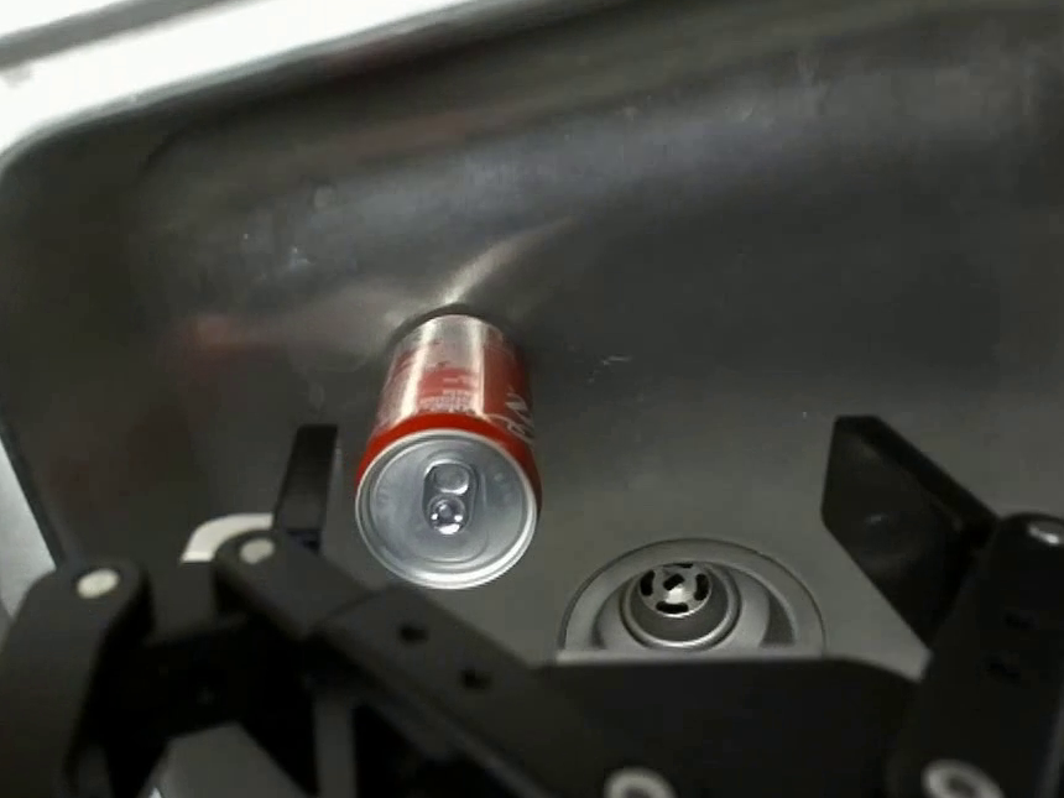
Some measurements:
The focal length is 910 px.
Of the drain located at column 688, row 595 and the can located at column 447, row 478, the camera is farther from the drain.
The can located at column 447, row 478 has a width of 50 mm.
